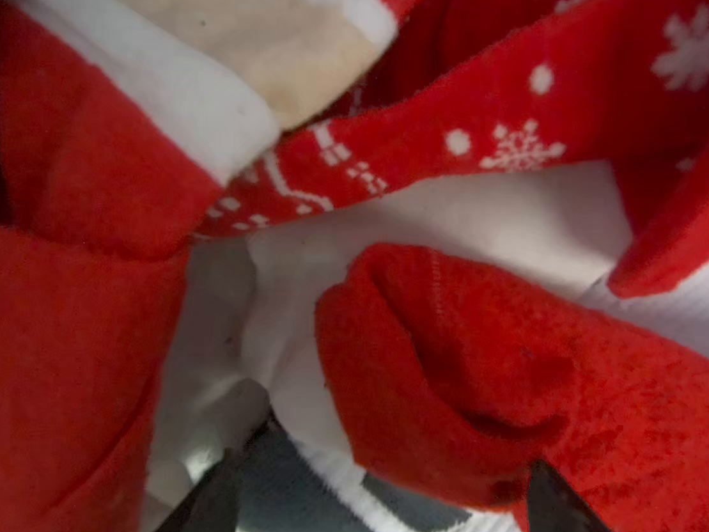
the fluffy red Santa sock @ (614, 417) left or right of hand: Right.
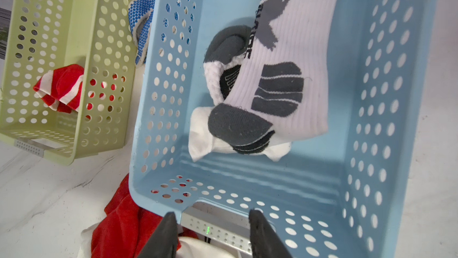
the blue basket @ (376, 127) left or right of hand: Right.
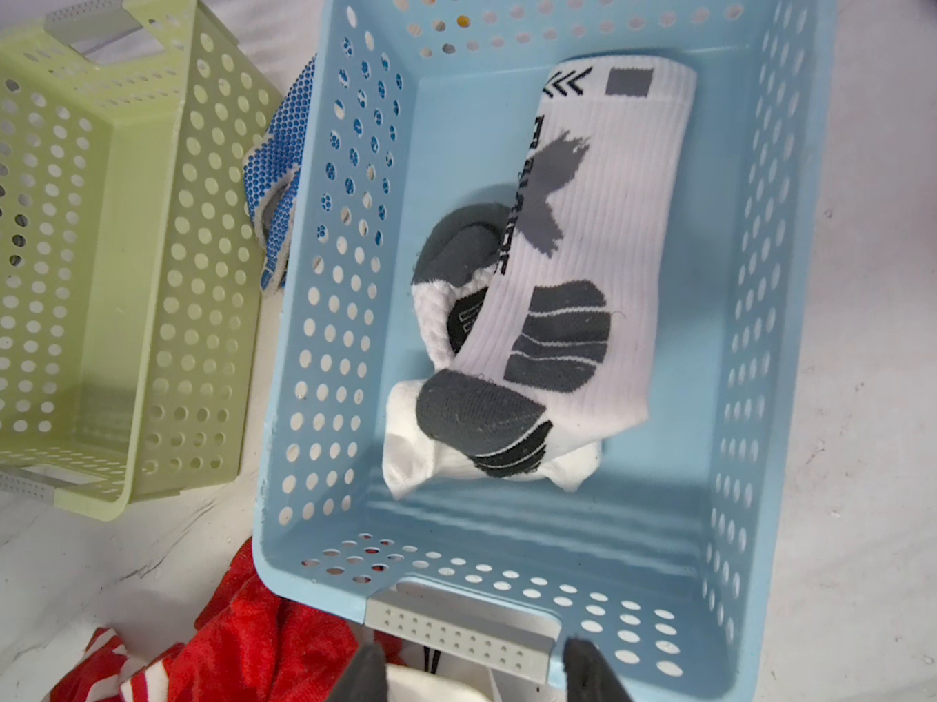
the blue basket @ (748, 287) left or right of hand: Right.
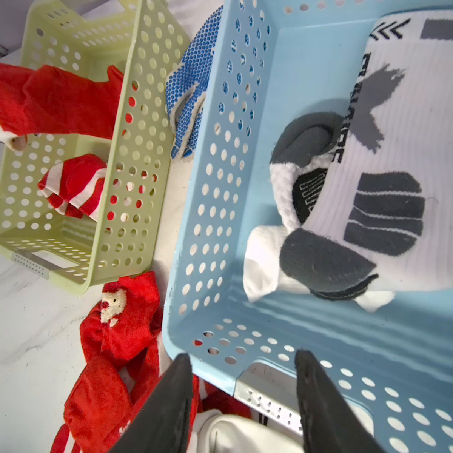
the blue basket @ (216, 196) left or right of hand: Left.
